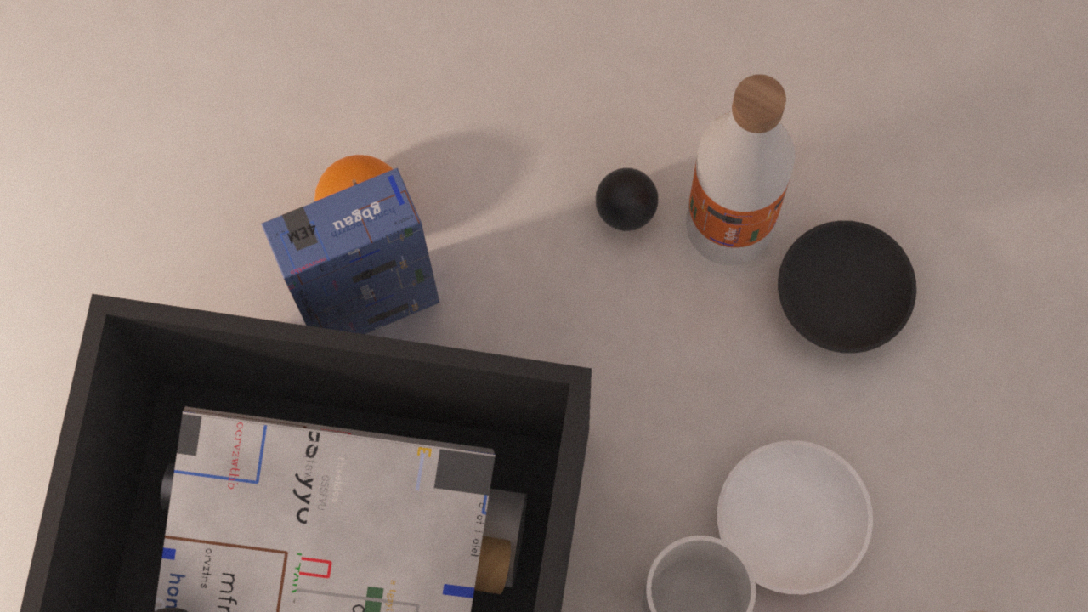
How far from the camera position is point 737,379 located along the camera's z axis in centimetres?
135.6

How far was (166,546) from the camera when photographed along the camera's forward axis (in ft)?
3.896

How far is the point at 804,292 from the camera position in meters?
1.366

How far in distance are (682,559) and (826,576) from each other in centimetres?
9.3

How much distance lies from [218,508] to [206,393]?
0.180 metres

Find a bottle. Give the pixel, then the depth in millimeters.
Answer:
(741,175), 1226 millimeters

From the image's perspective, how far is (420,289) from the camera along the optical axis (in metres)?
1.326

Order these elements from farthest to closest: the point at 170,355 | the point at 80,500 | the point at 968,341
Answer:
the point at 968,341 → the point at 170,355 → the point at 80,500

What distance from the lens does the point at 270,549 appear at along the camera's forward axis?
119.4 cm

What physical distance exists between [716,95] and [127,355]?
446 millimetres

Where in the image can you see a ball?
[626,199]

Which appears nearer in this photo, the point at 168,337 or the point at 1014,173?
the point at 168,337

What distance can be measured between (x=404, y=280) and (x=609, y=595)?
245 mm

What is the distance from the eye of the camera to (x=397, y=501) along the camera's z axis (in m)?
1.199

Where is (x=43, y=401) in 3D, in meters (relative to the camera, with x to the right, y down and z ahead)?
(-0.336, 0.064, 1.358)

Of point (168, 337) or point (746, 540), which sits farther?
point (746, 540)

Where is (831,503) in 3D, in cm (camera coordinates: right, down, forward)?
(18.9, 13.0, 132.7)

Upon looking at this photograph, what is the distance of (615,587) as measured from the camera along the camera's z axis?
1319mm

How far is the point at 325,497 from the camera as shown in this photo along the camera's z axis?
3.919 feet
